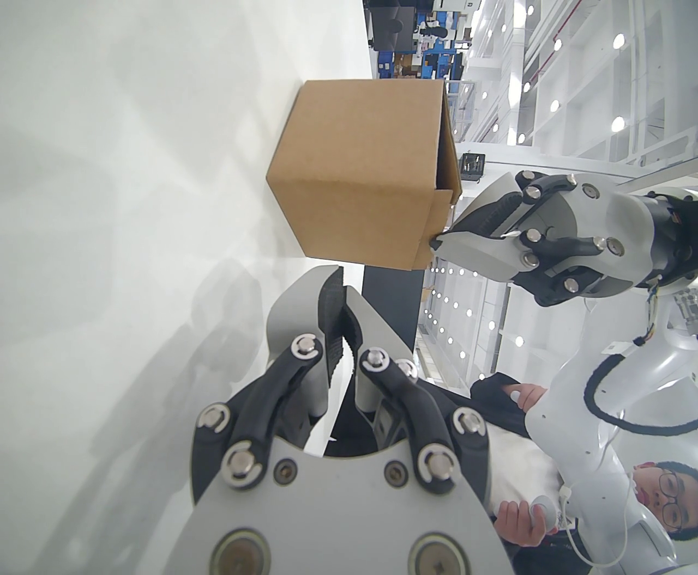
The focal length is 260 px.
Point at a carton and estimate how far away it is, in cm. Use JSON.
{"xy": [360, 179], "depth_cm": 12.1}
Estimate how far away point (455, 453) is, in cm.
6.4
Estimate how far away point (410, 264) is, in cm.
17.4
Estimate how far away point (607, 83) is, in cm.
339.1
